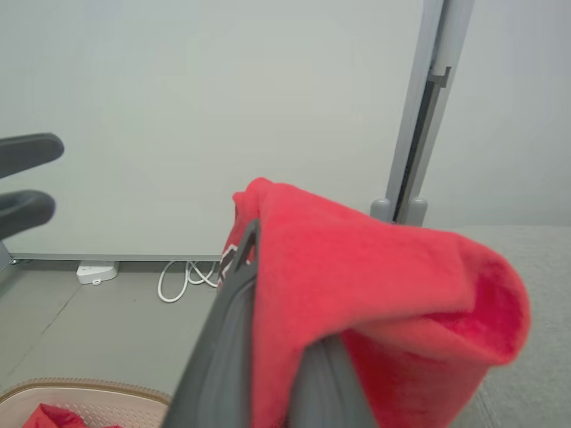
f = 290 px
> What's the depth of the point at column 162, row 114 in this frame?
0.52 meters
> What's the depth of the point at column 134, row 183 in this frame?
0.60 meters
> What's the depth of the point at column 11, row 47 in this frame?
0.45 meters
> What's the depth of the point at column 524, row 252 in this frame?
0.31 meters
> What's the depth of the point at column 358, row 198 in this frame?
0.63 meters
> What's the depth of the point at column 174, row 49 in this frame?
0.47 meters
